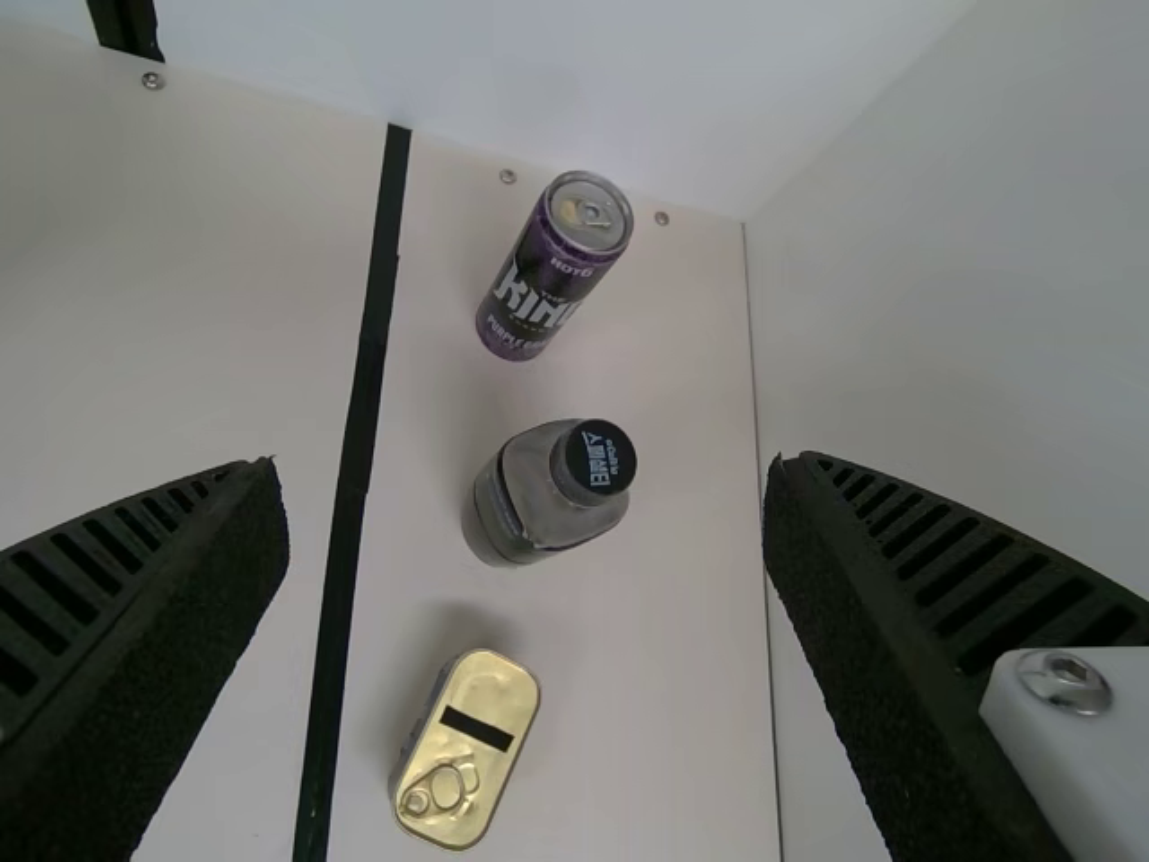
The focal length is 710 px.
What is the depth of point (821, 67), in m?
0.493
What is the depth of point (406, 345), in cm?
49.5
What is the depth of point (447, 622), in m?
0.449
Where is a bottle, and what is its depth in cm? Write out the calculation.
Pixel: (552, 492)
Edges: (526, 433), (571, 546)
Apparent size = √((571 - 526)² + (546 - 433)²) = 122 px
Physical size ≈ 6.3 cm
Distance from the camera = focal length × physical size / apparent size = 710 × 6.3 / 122 = 36.7 cm
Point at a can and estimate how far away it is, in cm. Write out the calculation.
Pixel: (580, 225)
Edges: (515, 243), (589, 292)
Apparent size = √((589 - 515)² + (292 - 243)²) = 89 px
Physical size ≈ 5.2 cm
Distance from the camera = focal length × physical size / apparent size = 710 × 5.2 / 89 = 41.5 cm
